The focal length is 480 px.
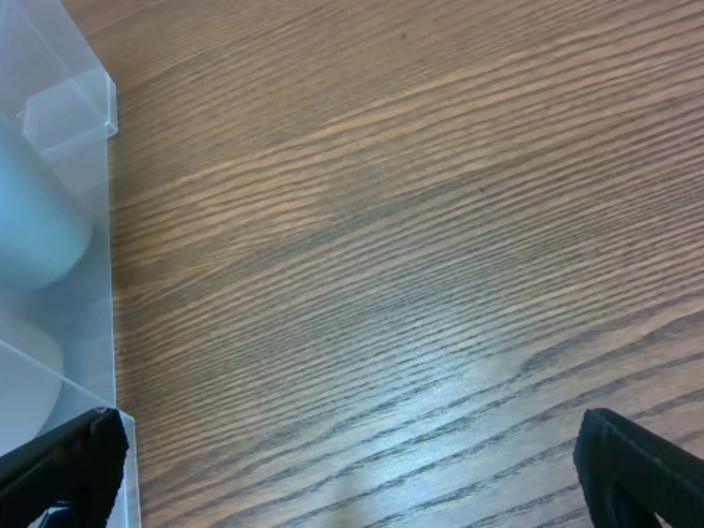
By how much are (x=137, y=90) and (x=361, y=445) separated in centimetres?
29.8

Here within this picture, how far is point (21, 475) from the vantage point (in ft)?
0.222

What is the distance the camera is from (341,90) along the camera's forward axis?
0.943 ft

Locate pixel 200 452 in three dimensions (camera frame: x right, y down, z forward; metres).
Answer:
(-0.063, 0.078, 0.195)

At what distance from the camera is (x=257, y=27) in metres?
0.344

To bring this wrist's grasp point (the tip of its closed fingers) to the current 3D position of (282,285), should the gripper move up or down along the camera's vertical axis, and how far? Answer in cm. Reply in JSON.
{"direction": "up", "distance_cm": 2.4}

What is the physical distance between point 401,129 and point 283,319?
0.398 feet

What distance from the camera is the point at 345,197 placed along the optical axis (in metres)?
0.244

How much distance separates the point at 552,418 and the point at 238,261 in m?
0.157

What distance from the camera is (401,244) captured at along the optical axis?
0.730 feet

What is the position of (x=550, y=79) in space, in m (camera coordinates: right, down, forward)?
(0.105, -0.097, 0.251)

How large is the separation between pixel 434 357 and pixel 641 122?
150 millimetres

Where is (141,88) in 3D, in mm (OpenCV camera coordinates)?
(-153, -127, 341)

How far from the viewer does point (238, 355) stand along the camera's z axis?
0.213 m

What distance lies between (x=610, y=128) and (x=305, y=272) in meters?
0.161

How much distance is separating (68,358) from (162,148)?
0.147 m

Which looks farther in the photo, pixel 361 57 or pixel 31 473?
pixel 361 57

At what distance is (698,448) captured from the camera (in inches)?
6.16

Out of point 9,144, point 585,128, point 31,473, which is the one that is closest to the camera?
point 31,473

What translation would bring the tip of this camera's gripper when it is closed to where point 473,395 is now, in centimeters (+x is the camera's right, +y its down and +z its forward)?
(4.8, 1.5, 8.6)

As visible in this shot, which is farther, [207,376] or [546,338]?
[207,376]

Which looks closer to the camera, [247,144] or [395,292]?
[395,292]

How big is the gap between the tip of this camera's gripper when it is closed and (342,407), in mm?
98

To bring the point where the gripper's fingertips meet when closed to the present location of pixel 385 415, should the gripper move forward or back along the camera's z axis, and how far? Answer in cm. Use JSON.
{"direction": "forward", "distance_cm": 9.0}

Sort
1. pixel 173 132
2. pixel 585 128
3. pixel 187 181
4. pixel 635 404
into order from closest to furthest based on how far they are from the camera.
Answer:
pixel 635 404 < pixel 585 128 < pixel 187 181 < pixel 173 132

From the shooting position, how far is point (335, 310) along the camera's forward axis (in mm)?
213

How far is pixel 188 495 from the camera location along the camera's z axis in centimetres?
18.7
